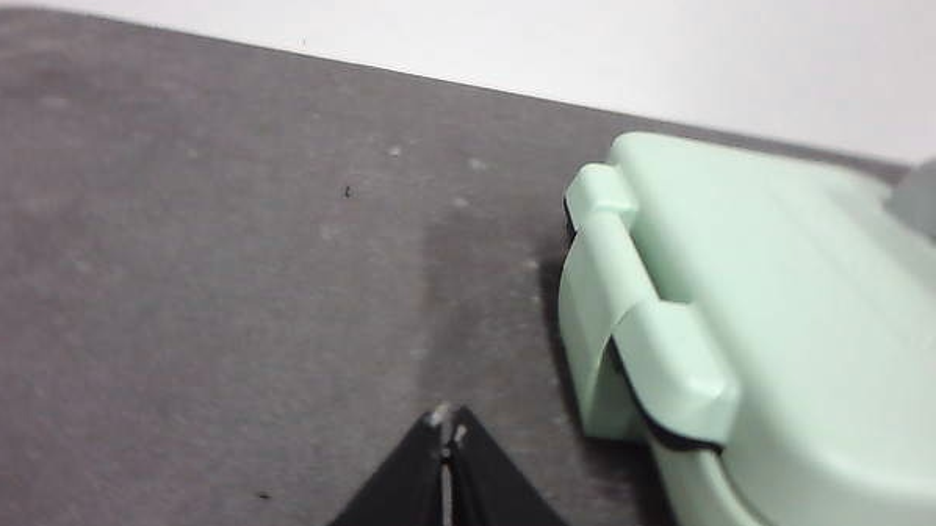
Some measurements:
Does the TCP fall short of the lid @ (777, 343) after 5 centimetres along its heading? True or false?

true

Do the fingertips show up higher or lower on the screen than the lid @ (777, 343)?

lower

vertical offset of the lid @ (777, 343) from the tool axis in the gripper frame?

down: 3.7 centimetres

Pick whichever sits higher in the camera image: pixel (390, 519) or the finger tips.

the finger tips

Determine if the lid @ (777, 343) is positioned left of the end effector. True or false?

false

